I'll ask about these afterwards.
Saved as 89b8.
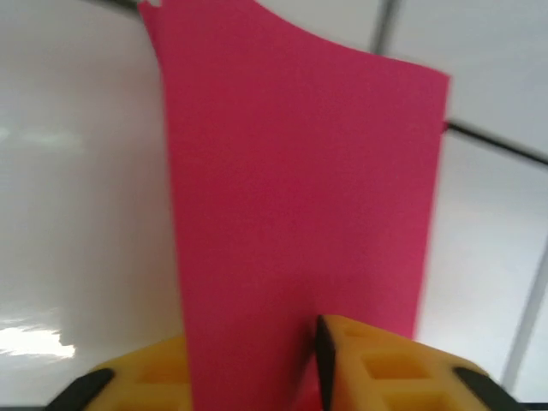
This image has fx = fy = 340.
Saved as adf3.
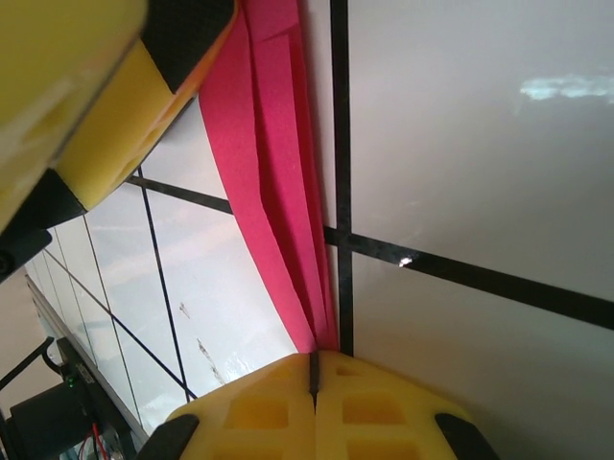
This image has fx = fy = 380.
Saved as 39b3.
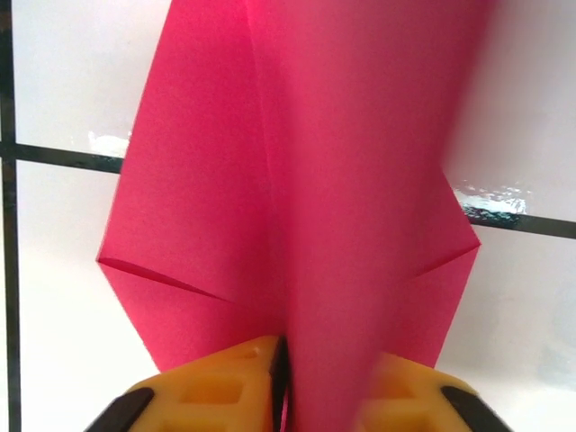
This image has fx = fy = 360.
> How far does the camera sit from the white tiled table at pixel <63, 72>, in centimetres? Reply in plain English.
The estimated depth of the white tiled table at pixel <63, 72> from the camera is 8.4cm.
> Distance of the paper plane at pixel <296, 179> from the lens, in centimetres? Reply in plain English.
The paper plane at pixel <296, 179> has a depth from the camera of 8.4cm.
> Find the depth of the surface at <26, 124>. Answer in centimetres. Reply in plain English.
The range from the camera to the surface at <26, 124> is 8.7cm.
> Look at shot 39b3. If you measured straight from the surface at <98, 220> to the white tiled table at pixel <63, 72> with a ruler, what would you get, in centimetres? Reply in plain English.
Measured in 3D, the distance from the surface at <98, 220> to the white tiled table at pixel <63, 72> is 3.6cm.
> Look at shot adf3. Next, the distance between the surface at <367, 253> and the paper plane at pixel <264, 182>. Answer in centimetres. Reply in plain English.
The actual distance between the surface at <367, 253> and the paper plane at pixel <264, 182> is close to 2.9cm.
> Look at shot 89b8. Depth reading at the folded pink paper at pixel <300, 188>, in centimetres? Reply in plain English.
In camera coordinates, the folded pink paper at pixel <300, 188> has a depth of 9.0cm.
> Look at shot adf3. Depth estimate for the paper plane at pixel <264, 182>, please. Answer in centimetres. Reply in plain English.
From the lens, the paper plane at pixel <264, 182> is about 8.6cm away.
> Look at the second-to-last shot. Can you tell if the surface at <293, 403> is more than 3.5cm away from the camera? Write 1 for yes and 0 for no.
1
